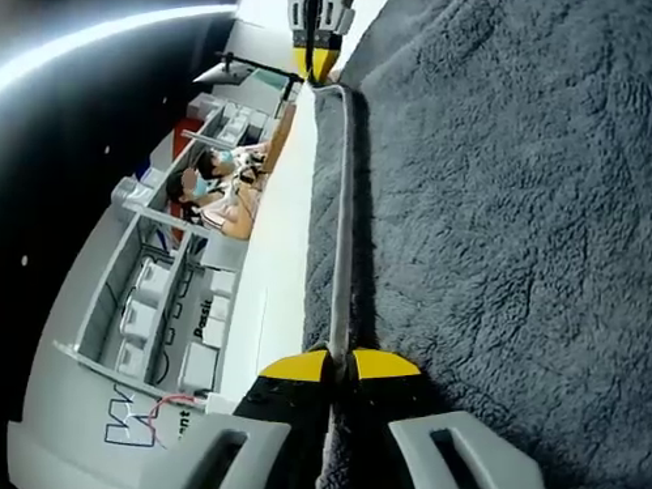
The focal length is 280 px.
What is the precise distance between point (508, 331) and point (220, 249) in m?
1.751

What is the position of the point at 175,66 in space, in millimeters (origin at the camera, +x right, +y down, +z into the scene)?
(-2317, -2643, 3077)

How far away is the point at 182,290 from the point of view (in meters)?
2.571

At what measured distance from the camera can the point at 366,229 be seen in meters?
0.153

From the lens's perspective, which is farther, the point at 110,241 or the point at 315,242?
the point at 110,241

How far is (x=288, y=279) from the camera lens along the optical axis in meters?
0.308

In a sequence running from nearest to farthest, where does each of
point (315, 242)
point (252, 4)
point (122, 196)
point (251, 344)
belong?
point (315, 242) → point (251, 344) → point (122, 196) → point (252, 4)

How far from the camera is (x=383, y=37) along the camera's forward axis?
0.667 ft

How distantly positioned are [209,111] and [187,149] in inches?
58.84

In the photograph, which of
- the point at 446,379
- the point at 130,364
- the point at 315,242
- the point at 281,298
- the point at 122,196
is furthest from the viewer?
the point at 122,196

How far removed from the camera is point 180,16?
220.2 centimetres

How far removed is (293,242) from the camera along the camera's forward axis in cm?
33.4

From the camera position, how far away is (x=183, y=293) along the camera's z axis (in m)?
2.558

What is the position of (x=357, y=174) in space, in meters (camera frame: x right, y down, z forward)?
(0.021, -0.046, 0.177)

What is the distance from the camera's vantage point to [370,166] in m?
0.174

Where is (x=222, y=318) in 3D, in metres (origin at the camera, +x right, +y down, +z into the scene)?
(-0.886, 0.640, 2.206)

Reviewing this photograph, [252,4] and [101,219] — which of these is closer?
[101,219]

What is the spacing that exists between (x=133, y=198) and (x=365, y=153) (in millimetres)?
2881

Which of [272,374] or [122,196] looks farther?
[122,196]

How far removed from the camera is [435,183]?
0.359ft

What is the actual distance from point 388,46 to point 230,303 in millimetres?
2372

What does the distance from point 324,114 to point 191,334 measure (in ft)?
8.723

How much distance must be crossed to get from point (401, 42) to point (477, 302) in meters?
0.205
